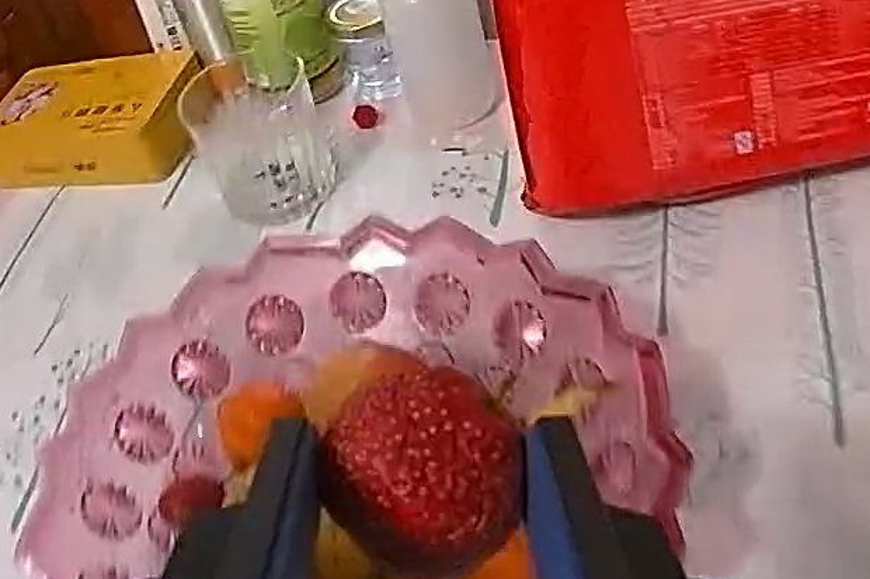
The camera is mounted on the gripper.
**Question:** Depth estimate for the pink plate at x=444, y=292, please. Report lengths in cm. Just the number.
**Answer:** 40.8

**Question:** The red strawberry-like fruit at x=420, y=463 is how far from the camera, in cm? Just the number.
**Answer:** 11.1

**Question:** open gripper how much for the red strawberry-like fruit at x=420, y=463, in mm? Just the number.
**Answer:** 29

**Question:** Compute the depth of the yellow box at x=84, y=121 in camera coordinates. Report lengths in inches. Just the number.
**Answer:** 23.7

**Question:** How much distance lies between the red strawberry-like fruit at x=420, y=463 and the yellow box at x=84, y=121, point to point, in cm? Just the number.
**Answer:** 56.1

